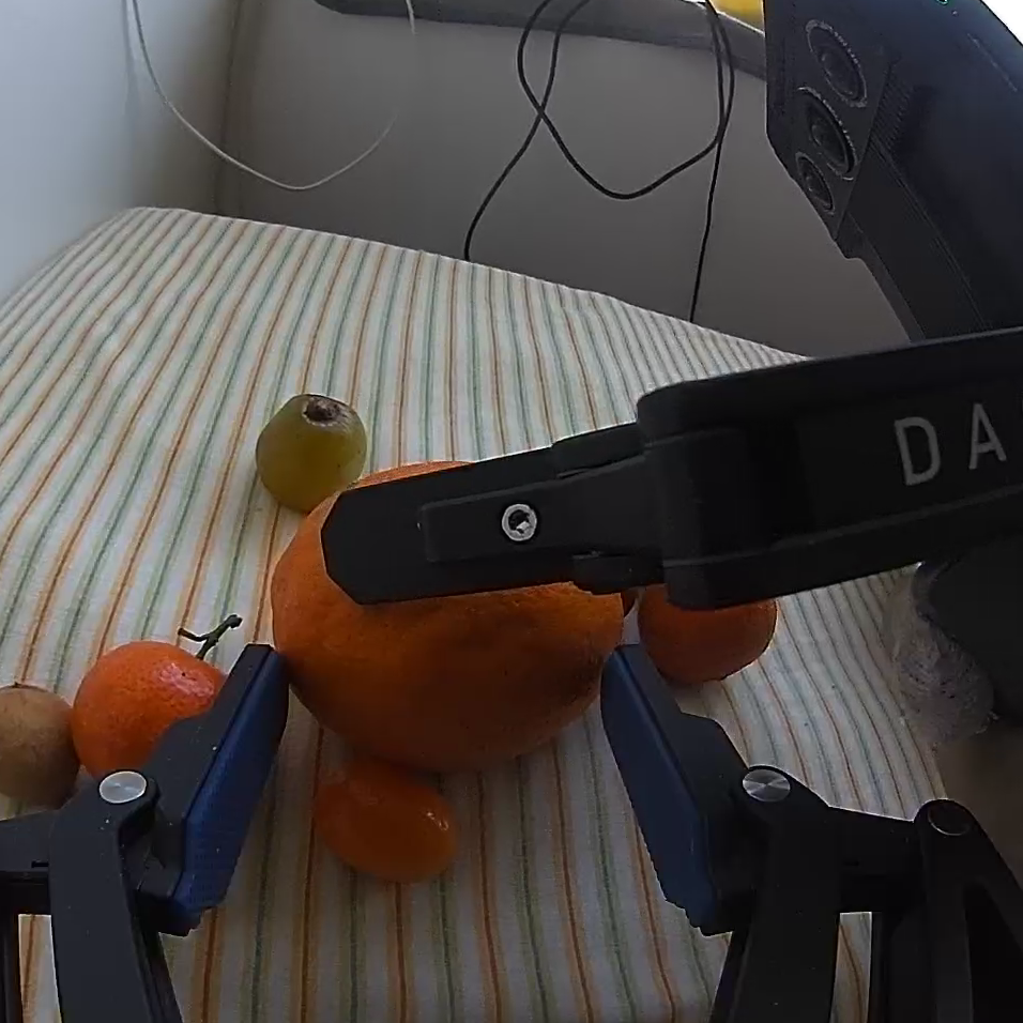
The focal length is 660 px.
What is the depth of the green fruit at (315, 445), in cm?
19.0
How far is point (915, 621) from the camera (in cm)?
9.1
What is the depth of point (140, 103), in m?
0.30
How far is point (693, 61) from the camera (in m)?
0.40
